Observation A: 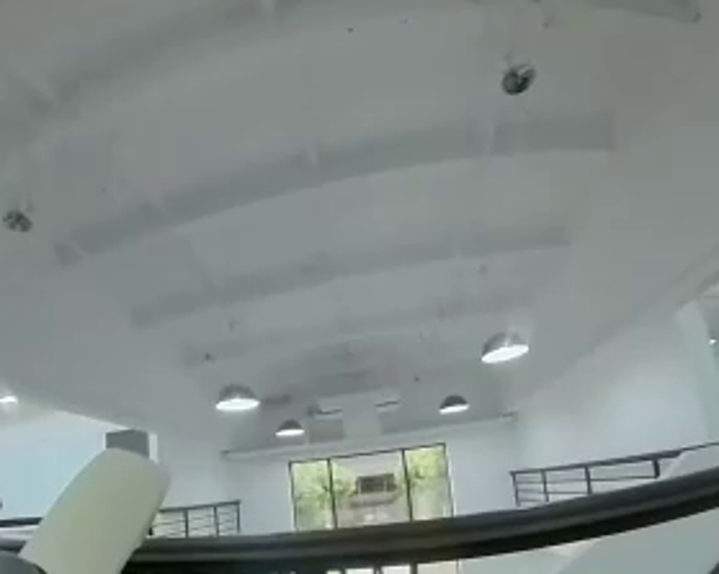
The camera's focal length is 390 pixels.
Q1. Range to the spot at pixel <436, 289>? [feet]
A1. 17.8 feet

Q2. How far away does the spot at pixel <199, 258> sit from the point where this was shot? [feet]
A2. 13.8 feet

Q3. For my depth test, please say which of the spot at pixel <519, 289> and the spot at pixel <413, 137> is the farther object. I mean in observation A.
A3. the spot at pixel <519, 289>

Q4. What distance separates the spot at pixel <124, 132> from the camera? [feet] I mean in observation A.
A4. 8.8 feet

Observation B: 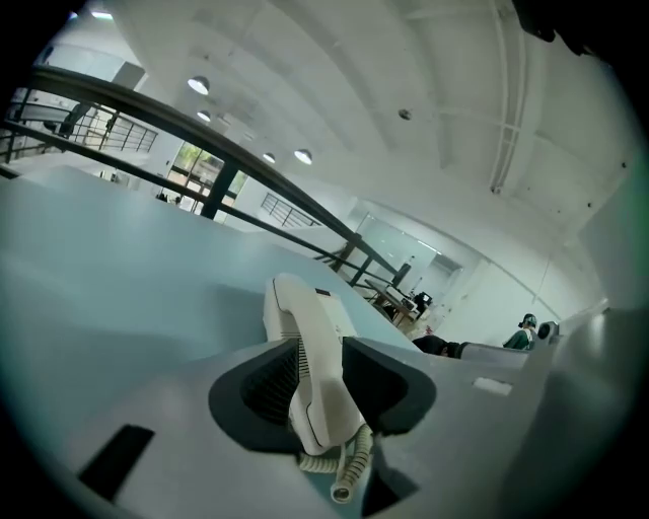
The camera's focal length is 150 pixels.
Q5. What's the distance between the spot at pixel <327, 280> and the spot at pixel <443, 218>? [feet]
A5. 10.2 feet

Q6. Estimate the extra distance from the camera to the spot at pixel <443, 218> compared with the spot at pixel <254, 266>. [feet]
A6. 7.0 feet

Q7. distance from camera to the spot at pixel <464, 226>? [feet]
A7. 7.3 feet

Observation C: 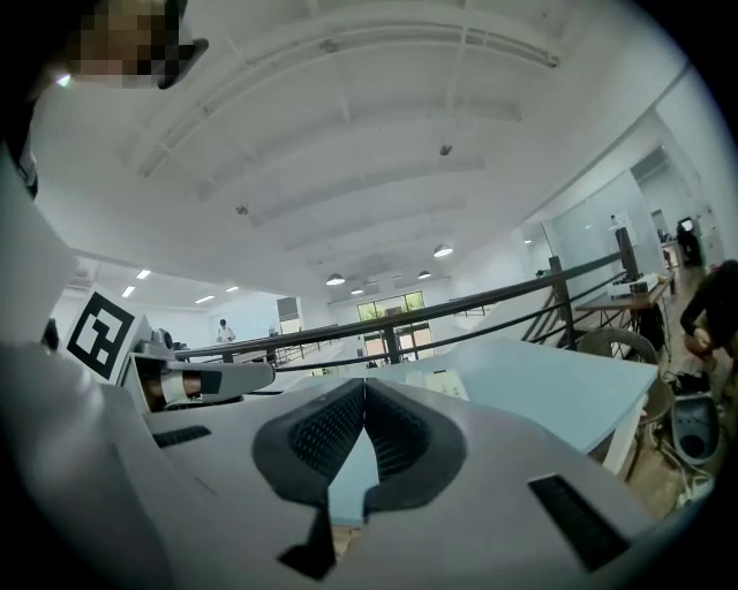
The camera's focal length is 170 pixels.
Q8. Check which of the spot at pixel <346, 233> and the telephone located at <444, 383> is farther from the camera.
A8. the spot at pixel <346, 233>

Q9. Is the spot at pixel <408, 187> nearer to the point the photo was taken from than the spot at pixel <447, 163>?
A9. no

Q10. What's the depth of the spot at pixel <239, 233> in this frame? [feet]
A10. 11.5 feet

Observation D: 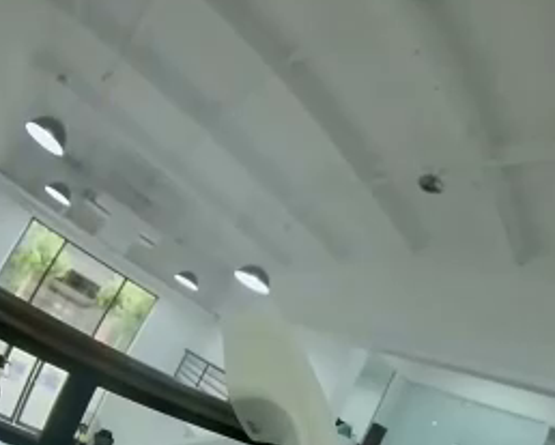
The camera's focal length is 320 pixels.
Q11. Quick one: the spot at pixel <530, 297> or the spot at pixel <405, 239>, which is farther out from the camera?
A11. the spot at pixel <405, 239>

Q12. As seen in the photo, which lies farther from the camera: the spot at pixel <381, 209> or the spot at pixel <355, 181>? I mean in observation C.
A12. the spot at pixel <381, 209>

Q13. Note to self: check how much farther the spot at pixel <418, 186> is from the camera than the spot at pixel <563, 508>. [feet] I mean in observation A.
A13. 11.2 feet

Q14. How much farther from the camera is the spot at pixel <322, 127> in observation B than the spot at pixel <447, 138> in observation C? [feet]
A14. 4.2 feet

